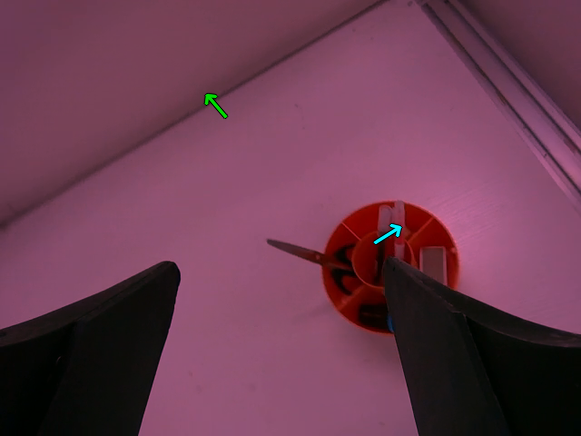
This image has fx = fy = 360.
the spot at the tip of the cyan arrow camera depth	0.35 meters.
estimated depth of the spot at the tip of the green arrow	0.73 meters.
